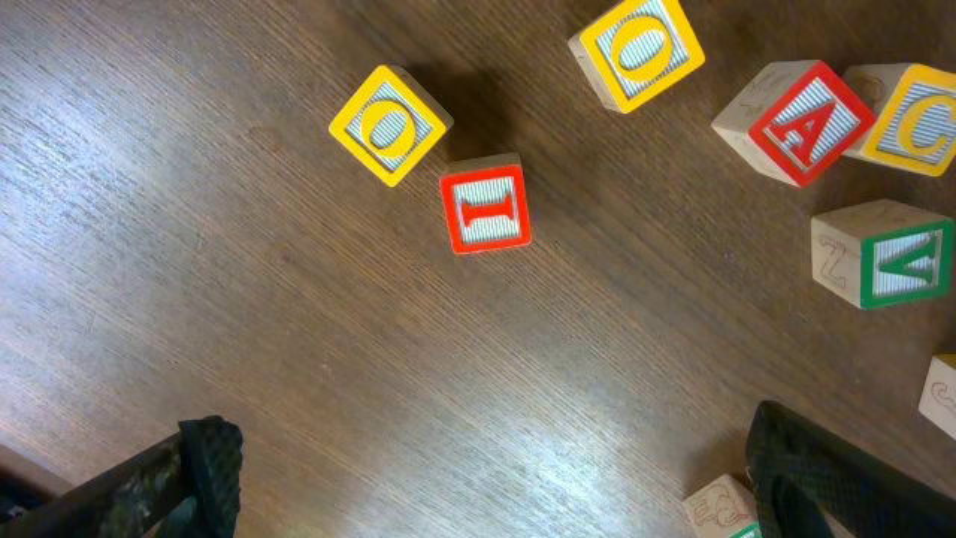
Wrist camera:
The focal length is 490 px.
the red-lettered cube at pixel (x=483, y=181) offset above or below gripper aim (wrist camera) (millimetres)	25 up
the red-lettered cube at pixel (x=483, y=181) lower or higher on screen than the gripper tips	higher
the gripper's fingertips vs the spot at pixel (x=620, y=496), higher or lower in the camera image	higher
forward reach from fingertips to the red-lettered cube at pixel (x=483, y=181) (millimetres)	97
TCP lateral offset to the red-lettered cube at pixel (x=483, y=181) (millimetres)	2 right
